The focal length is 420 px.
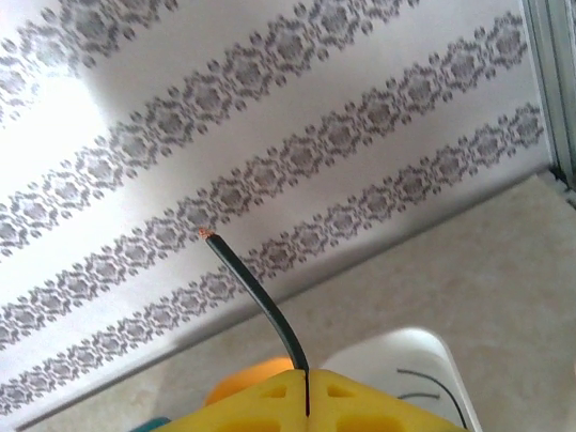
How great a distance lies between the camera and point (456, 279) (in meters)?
0.557

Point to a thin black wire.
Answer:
(239,275)

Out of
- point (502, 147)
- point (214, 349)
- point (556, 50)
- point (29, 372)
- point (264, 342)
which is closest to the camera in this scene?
point (556, 50)

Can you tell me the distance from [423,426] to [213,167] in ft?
1.794

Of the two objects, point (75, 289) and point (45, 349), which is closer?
point (75, 289)

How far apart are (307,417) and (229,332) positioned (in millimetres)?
686

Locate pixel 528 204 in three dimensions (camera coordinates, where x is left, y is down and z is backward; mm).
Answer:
(-340, -16, -581)

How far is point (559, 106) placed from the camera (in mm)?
553

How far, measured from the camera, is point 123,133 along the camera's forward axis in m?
0.549

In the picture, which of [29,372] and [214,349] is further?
[29,372]

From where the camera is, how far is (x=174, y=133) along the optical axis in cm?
55.5

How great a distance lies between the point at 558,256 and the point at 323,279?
351 mm

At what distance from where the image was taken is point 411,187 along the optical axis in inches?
24.95

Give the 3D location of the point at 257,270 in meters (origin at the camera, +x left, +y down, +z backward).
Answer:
(0.051, 0.090, -0.696)

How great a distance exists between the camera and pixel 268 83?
0.531 m

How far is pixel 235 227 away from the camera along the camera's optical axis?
0.646m

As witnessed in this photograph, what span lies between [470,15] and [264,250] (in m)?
0.428

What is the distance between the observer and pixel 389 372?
50.7 cm
